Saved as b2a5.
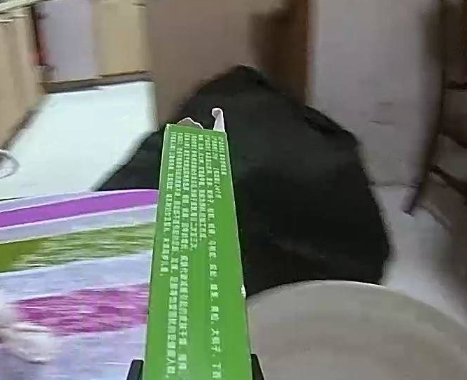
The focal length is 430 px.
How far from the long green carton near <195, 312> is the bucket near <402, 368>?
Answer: 31 cm
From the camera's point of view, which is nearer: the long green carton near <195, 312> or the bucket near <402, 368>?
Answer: the long green carton
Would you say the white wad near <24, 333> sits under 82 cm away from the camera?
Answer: yes
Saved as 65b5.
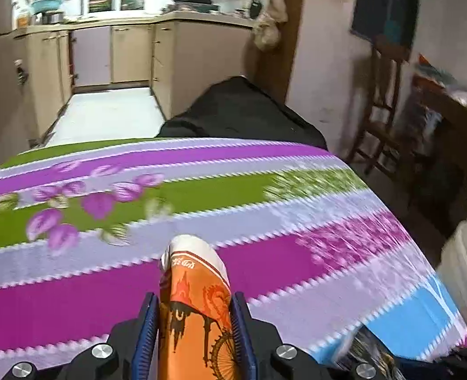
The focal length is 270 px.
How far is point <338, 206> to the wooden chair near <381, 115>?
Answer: 167 cm
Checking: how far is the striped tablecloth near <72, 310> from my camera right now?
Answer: 16 cm
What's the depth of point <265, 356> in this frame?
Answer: 7 cm
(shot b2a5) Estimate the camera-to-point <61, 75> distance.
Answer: 305 cm
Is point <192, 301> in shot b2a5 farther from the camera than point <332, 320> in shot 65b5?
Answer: no
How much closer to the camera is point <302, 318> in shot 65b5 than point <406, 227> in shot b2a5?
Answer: 124 cm
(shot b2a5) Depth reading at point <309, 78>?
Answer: 146 cm
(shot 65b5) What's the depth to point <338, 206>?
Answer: 34 cm
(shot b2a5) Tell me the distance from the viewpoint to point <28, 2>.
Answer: 246 cm
